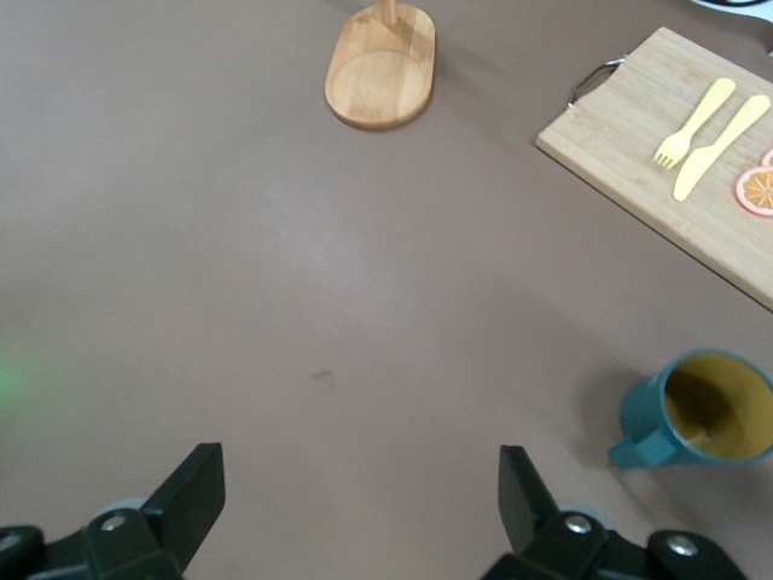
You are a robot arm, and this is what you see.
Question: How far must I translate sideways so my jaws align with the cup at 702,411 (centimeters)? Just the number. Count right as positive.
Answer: 28.6

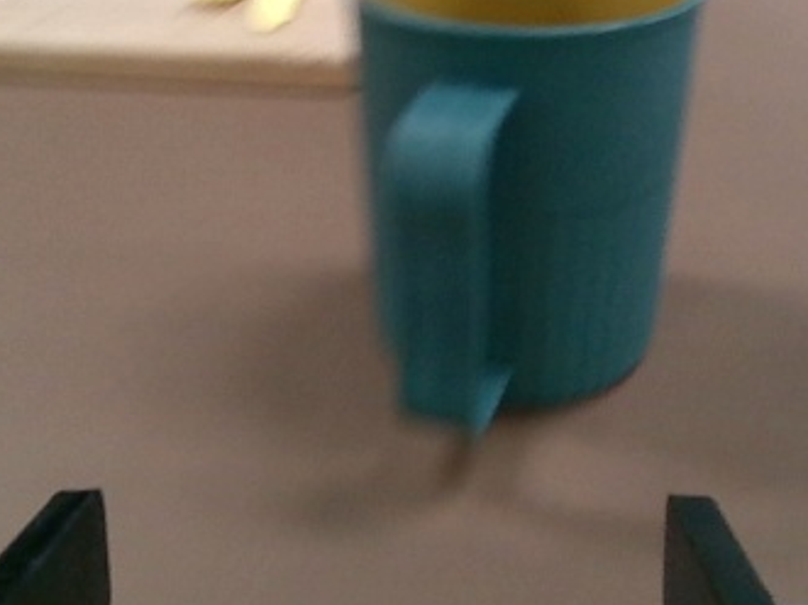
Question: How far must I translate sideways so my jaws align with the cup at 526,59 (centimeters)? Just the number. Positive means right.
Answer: 2.6

